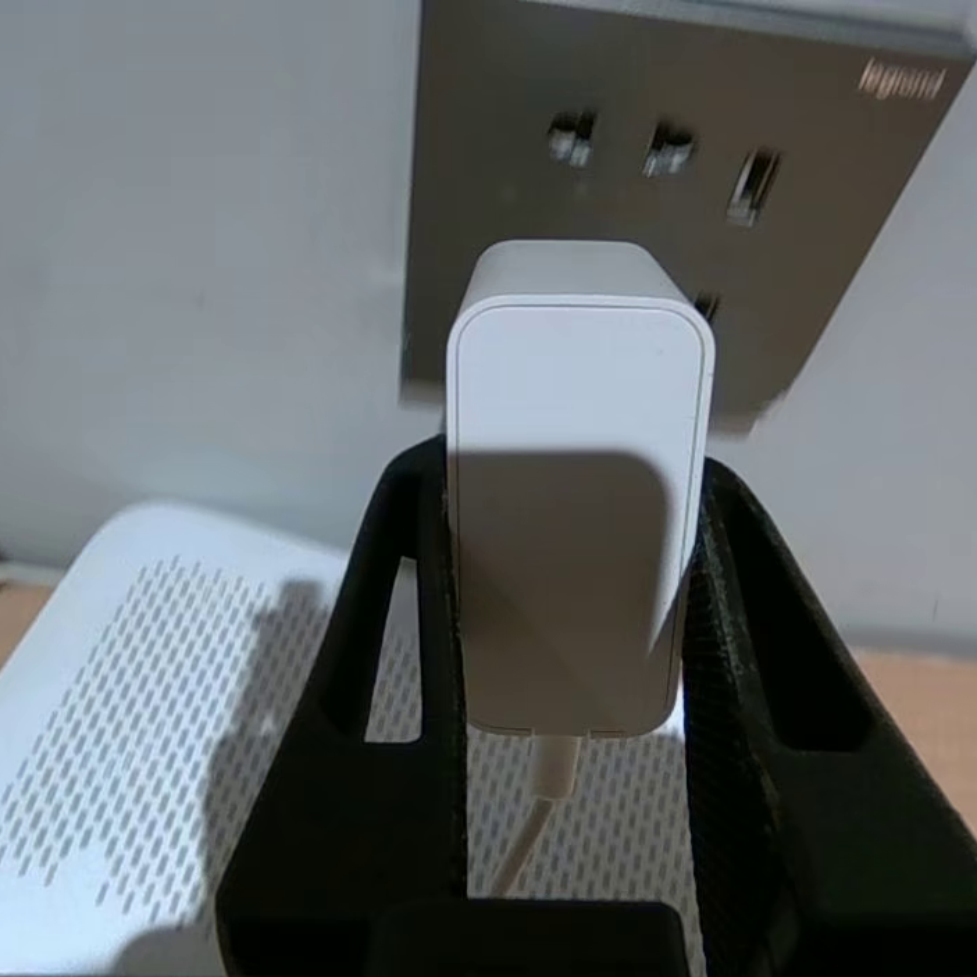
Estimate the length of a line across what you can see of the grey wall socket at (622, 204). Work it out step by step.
Real size: about 9.1 cm
Opposite edges: (412, 181), (876, 233)
Size in the image = sqrt((876 - 412)^2 + (233 - 181)^2) = 467 px
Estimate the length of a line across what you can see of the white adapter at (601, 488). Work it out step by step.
Real size: about 2.9 cm
Opposite edges: (448, 488), (699, 488)
Size in the image = 699 - 448 = 251 px
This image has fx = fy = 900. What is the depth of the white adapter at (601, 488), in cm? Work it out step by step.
Distance from the camera = focal length * real size / size in the image = 900 * 2.9 / 251 = 10.4 cm
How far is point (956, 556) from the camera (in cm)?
27.9
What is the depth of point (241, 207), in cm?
17.4
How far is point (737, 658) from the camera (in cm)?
8.9
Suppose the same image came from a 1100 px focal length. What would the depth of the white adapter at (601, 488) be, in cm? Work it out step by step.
Distance from the camera = focal length * real size / size in the image = 1100 * 2.9 / 251 = 12.7 cm
